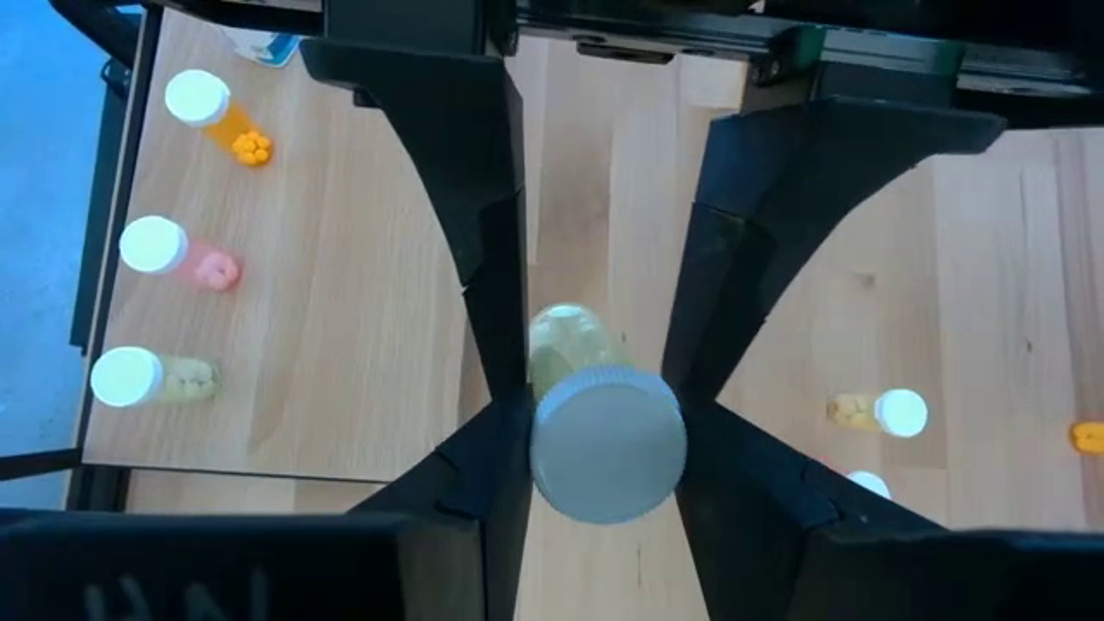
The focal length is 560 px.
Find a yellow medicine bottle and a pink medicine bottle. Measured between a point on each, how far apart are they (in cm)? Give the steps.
Yellow medicine bottle: pixel (200, 104), depth ≈ 26.6 cm
Pink medicine bottle: pixel (159, 250), depth ≈ 25.3 cm
Gap across the image ≈ 7.3 cm
Depth gap = 26.6 − 25.3 = 1.3 cm
Total distance = √(gap across the image² + depth gap²) = √(7.3² + 1.3²) = 7.4 cm
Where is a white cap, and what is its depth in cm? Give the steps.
Position in the image: (608, 451)
Edges: (608, 366), (608, 523)
Apparent size = 523 − 366 = 157 px
Actual size ≈ 3.0 cm
Distance = focal length × actual size ÷ apparent size = 560 × 3.0 ÷ 157 = 10.7 cm
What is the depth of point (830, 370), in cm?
37.7
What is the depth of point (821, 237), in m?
0.10
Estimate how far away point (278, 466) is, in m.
0.30
